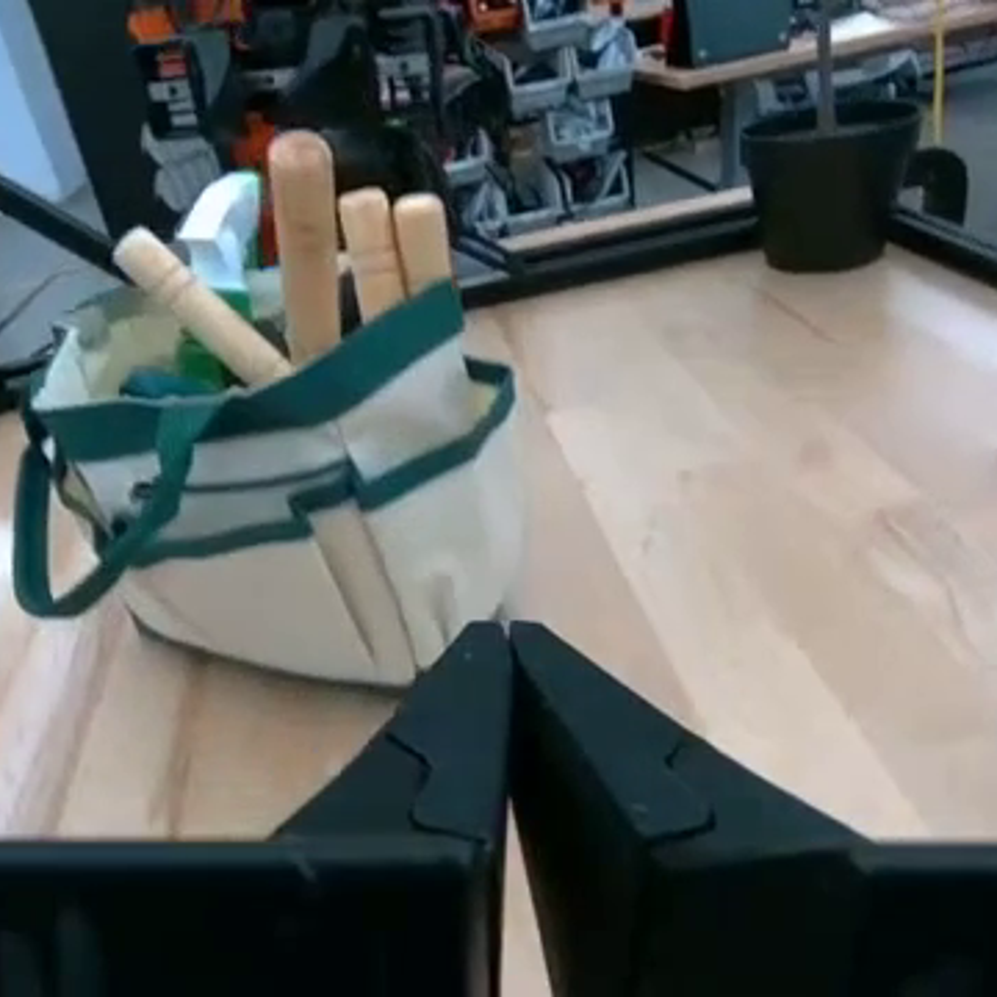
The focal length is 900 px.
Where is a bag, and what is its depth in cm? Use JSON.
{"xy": [300, 508], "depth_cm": 29.4}
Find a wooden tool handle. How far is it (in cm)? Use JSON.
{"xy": [366, 225], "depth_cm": 29.6}
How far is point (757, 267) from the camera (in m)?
0.69
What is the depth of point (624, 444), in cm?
49.1
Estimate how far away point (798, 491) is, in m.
0.42
